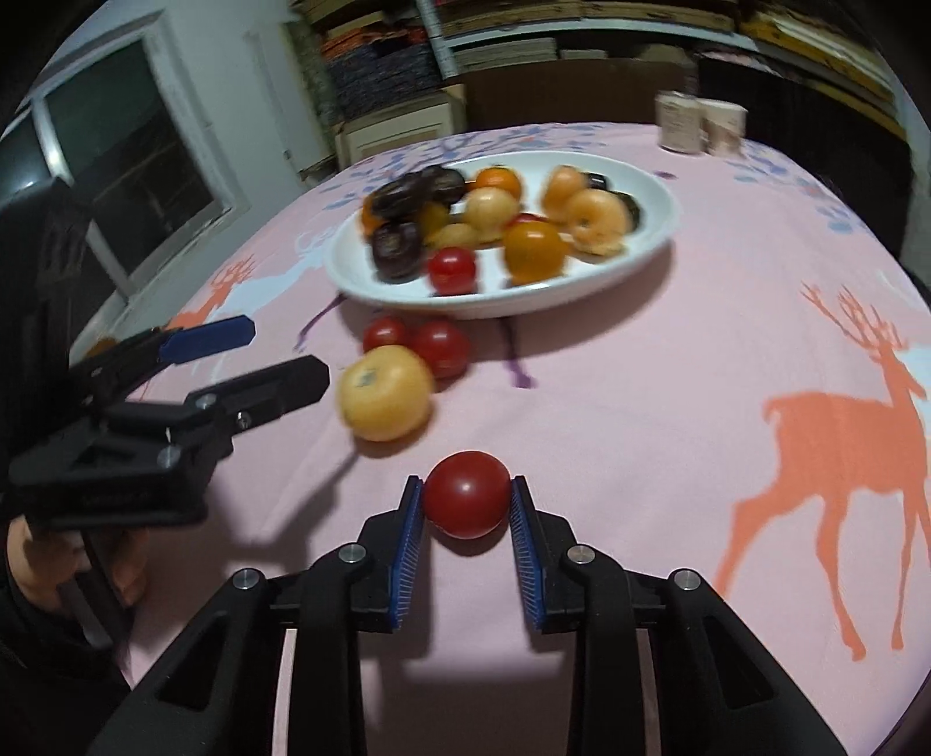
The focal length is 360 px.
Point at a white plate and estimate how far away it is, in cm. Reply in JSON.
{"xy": [638, 182], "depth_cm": 22.4}
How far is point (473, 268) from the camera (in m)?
0.19
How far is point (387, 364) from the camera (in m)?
0.15
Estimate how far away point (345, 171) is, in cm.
59.0
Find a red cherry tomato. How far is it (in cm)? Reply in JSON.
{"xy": [466, 492], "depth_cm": 10.6}
